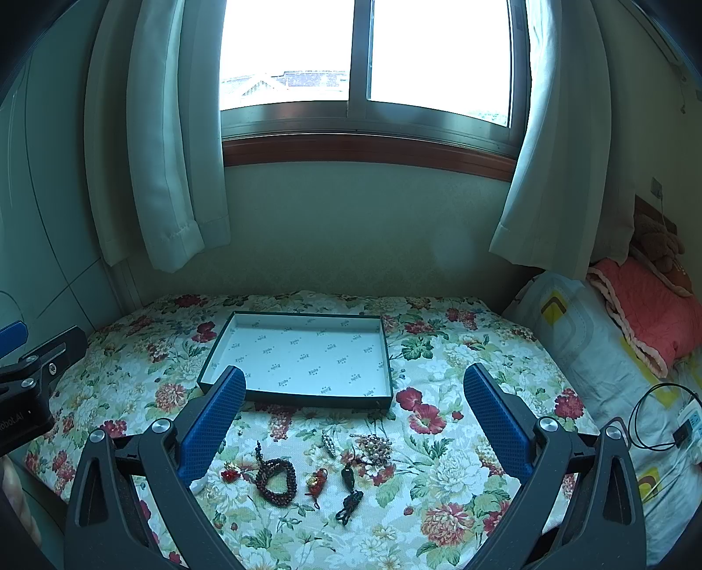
Estimate the true distance between the tray near (299, 401) and point (350, 479). Give it in cm. Number only.
=> 15.2
Tell me how far into the scene the tray near (299, 401) sits, measured from the camera. Give it in cm. Number only.
=> 40.0
How much distance separates the camera from point (342, 296)? Give it in cm. Number only.
=> 71.5
Of the two, point (350, 479) and point (540, 123), which one is farther back?
=> point (540, 123)
Out of point (276, 305) and point (303, 272), which one is the farther away?
=> point (303, 272)
